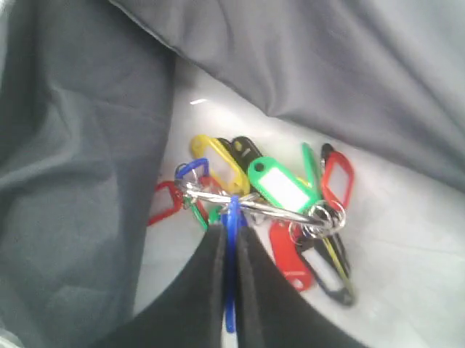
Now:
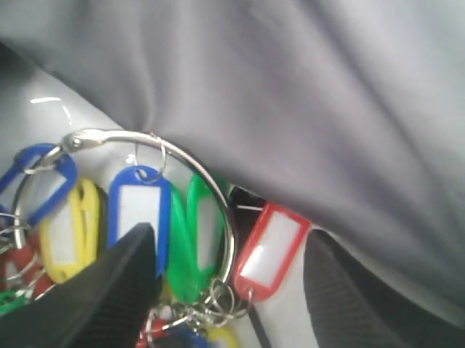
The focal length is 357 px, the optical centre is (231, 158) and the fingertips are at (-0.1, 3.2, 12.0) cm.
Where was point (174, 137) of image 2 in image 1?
[289, 112]
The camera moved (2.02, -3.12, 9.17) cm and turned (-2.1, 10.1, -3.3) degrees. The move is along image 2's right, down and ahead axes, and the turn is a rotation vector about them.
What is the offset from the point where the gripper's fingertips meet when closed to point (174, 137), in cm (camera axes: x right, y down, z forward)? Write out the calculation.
Match in image 1: (289, 112)
Lens distortion: small
Without the rotation = (289, 112) rotated by (2.1, -10.1, 3.3) degrees = (229, 101)
Disparity in x = 229 - 174 = 55 px
Pixels from centre = 229 - 231 = -2 px
Depth = (focal length × move right - pixels from centre × move ahead) / disparity = (357 × 2.02 - (-2) × 9.17) / 55 = (721.14 - (-18.34)) / 55 = 739.48 / 55 = 13.4 cm
Right of the camera = (x - centre x) × depth / focal length = (174 - 231) × 13.4 / 357 = -2.1 cm
Down from the camera = (y - centre y) × depth / focal length = (137 - 158) × 13.4 / 357 = -0.8 cm
Offset = (right, down, depth) - fingertips = (-2.1, -0.8, 13.4) - (-0.1, 3.2, 12.0) = (-2.0, -4.0, 1.4) cm
Would the fingertips close on that exact spot? no
